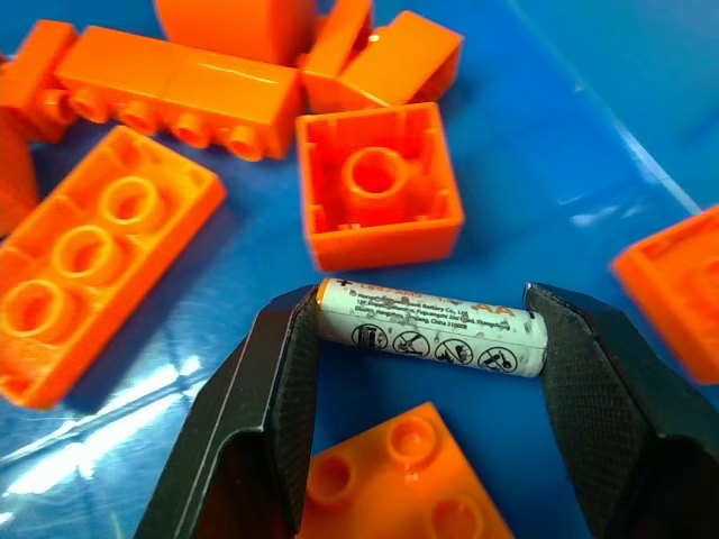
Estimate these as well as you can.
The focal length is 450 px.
(1) Say the depth of pixel [214, 134].
Solution: 4.5 inches.
(2) Estimate depth: pixel [221, 277].
Solution: 4.3 inches.
(3) How far away does pixel [348, 17] sit from the point where this was shot?
Solution: 4.6 inches.
(4) Estimate the distance that separates pixel [214, 134] and pixel [348, 17].
Solution: 1.8 inches.
